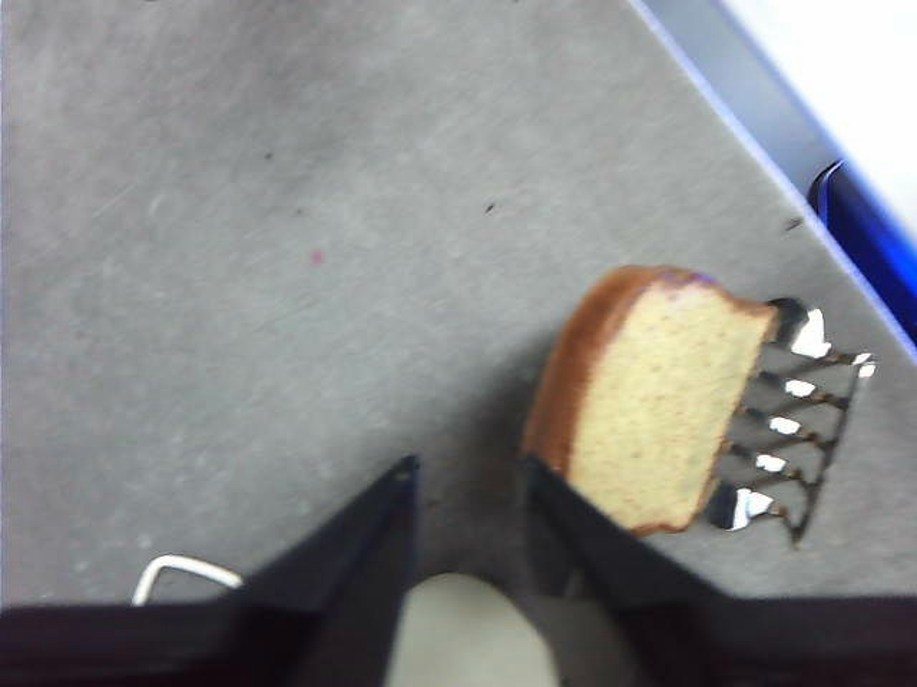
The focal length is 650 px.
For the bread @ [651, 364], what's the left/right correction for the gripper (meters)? 0.066 m right
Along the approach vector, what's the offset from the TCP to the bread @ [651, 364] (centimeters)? roughly 11.6 cm
